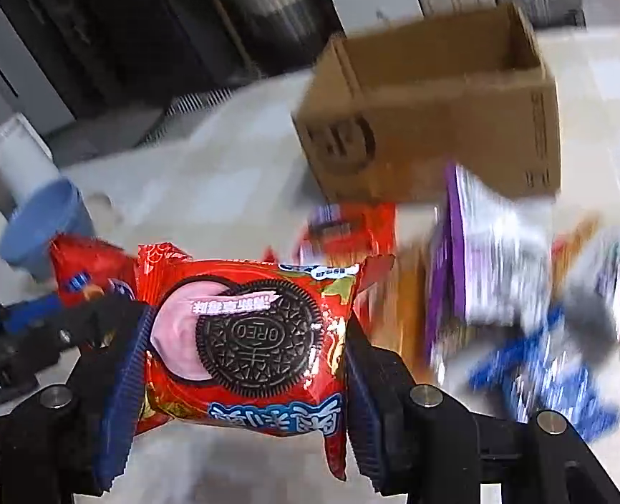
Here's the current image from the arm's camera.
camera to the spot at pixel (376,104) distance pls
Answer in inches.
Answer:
Depth: 12.2 in.
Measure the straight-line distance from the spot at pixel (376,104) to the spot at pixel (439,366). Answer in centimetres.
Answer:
My estimate is 18.8 cm.
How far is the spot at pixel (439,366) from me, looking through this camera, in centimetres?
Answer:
It's roughly 23.2 cm from the lens.
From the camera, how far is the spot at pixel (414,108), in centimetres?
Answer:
It's roughly 30.1 cm from the lens.
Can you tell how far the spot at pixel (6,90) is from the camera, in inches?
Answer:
About 108.2 in.
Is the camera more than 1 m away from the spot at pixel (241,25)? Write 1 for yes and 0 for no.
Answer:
1
